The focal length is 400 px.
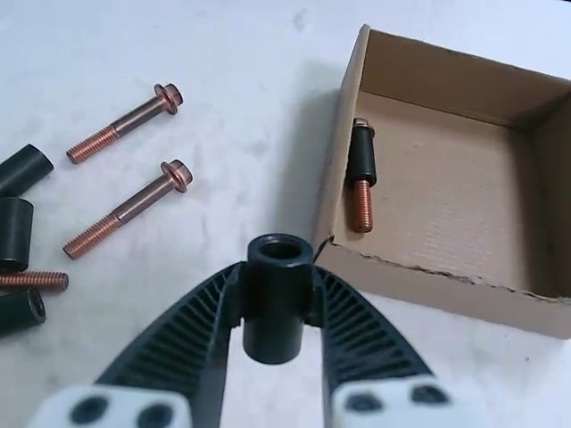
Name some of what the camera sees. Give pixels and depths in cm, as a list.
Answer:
- cardboard box [446,283]: 19.5 cm
- black sleeve [278,299]: 12.4 cm

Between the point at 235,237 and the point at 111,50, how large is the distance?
18.7 centimetres

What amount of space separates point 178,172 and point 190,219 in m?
0.028

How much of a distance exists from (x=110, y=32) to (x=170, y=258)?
20.7cm

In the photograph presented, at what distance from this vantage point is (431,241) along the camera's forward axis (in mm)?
250

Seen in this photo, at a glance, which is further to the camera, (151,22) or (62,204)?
(151,22)

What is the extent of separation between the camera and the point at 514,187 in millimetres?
282

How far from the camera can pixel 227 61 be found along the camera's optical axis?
0.315m

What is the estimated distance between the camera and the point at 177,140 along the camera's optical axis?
264mm

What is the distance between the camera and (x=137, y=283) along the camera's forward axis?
0.211 m

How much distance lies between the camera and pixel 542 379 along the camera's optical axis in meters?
0.216

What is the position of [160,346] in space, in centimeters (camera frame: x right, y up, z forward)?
(-3.1, -3.1, 9.4)

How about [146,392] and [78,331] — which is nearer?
[146,392]

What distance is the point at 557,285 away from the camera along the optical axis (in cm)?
24.6

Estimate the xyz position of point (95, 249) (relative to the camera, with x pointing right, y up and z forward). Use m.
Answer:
(-0.106, -0.019, 0.217)

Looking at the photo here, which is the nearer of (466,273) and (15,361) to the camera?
(15,361)

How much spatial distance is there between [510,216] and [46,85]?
32.7 cm

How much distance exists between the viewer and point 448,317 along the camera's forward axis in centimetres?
22.5
